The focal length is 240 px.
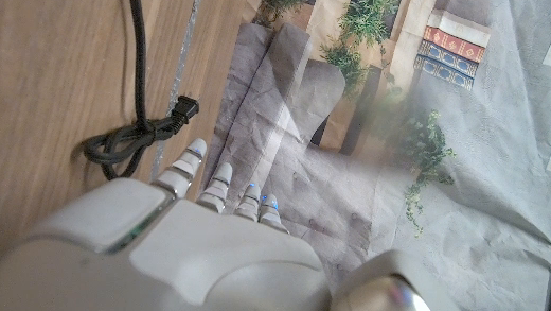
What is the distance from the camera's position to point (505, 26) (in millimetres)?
579

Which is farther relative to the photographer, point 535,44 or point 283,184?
point 535,44

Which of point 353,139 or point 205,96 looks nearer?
point 205,96

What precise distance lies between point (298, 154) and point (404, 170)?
251mm

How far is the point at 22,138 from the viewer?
109mm

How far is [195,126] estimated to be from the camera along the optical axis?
379 mm

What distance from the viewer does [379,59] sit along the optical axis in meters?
0.550

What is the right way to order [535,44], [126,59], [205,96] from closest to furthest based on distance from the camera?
1. [126,59]
2. [205,96]
3. [535,44]

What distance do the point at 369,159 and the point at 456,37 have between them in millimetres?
322

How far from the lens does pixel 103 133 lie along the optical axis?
168 mm

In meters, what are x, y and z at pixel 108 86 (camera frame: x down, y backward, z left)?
(-0.045, -0.161, 0.118)

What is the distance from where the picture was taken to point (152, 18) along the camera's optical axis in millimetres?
192

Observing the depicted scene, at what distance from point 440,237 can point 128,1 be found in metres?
0.693

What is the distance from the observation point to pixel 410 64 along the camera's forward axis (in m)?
0.558

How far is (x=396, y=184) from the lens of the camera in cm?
58.2

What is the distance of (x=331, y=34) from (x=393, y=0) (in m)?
0.172

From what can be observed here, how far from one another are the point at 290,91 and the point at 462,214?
1.597ft

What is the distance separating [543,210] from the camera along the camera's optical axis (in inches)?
22.93

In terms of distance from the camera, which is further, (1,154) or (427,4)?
(427,4)

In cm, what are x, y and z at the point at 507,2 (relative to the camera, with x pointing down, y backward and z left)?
(-32.3, -58.0, -52.8)

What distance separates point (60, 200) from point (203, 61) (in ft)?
0.858

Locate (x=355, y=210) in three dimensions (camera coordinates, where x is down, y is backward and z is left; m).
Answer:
(0.117, -0.553, -0.181)

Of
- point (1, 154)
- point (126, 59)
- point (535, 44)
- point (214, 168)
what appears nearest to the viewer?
point (1, 154)
